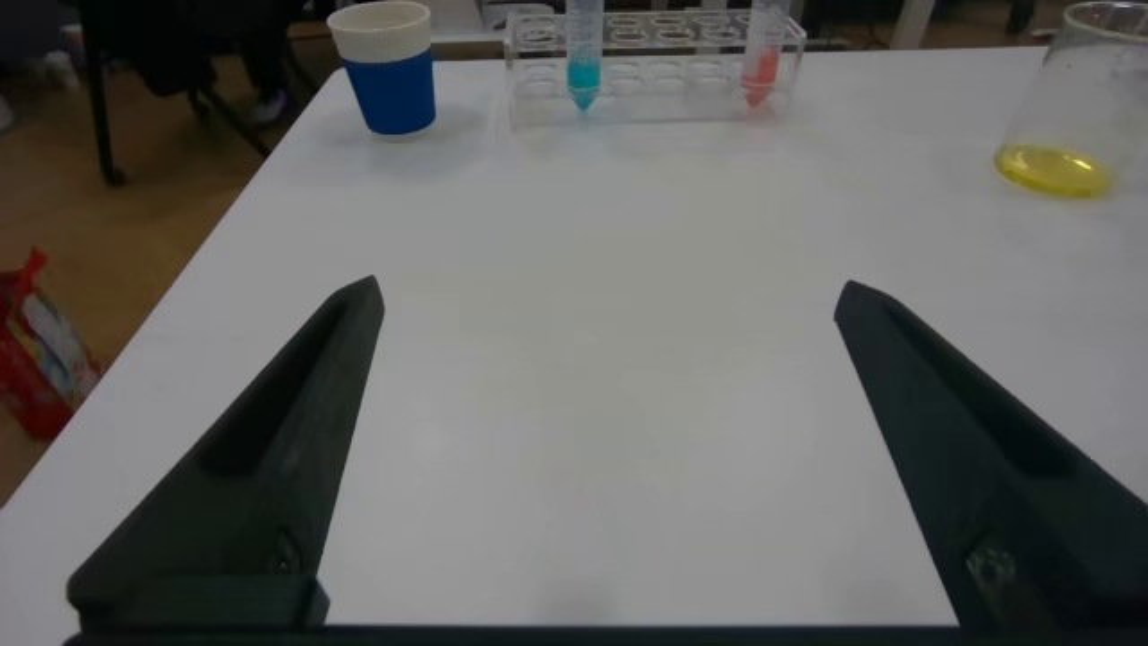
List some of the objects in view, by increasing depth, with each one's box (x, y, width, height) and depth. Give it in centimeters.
glass beaker: [994, 2, 154, 195], 36.8 cm
blue and white paper cup: [328, 0, 108, 136], 42.5 cm
plastic centrifuge tube: [743, 0, 46, 108], 46.4 cm
plastic centrifuge tube: [567, 0, 37, 111], 47.0 cm
clear plastic tube rack: [504, 11, 301, 116], 51.4 cm
black chair: [79, 0, 237, 187], 153.9 cm

